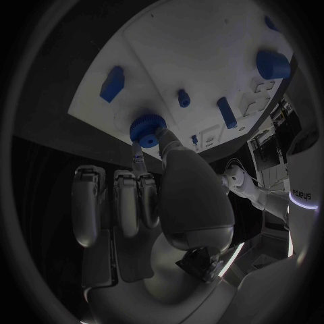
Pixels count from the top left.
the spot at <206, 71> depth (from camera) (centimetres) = 7
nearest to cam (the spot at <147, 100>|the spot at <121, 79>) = spot at <121, 79>
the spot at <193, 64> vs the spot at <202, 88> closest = spot at <193, 64>
